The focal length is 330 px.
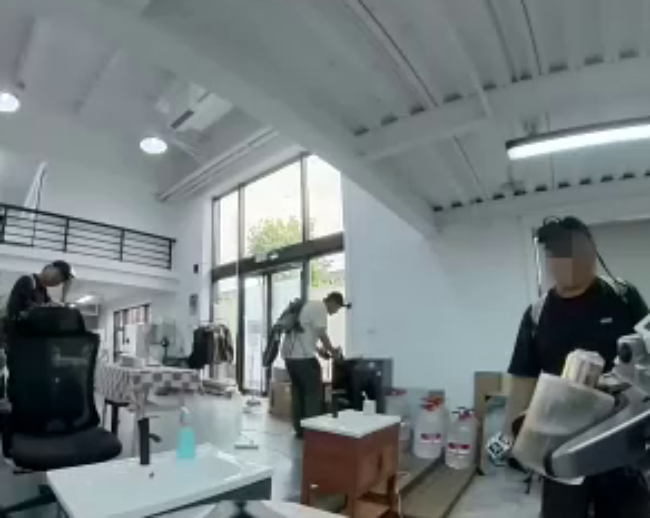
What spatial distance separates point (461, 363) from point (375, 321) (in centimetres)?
124.5

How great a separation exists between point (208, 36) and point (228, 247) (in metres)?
5.440

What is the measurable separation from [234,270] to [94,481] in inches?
230.79

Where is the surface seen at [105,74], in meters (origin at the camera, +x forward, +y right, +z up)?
(4.826, -3.454, 3.390)

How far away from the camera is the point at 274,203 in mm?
6392

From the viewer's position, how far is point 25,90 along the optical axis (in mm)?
4547

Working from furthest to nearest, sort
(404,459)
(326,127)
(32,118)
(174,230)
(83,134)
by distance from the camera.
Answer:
(174,230) > (83,134) > (32,118) > (404,459) > (326,127)

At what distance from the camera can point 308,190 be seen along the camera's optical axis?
6.050m

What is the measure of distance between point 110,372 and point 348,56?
9.550ft

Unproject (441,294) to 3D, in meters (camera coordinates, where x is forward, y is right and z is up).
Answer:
(4.242, 1.450, -0.403)

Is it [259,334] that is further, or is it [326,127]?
[259,334]

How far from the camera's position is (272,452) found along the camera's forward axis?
284.5cm

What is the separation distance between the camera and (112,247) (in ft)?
20.318

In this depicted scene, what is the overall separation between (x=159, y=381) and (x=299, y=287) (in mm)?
3651

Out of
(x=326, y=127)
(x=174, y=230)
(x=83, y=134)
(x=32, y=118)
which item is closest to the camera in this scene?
(x=326, y=127)

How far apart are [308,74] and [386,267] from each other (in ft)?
9.807

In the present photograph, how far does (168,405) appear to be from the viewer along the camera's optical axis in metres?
2.304

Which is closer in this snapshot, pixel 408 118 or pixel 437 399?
pixel 408 118

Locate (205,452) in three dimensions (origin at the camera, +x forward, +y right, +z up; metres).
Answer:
(1.194, -0.477, -0.814)

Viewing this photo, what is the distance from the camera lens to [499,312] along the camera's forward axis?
385.7 cm

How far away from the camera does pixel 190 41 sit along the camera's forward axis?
1535 mm

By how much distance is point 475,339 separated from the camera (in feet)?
12.876

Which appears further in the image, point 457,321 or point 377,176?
point 457,321
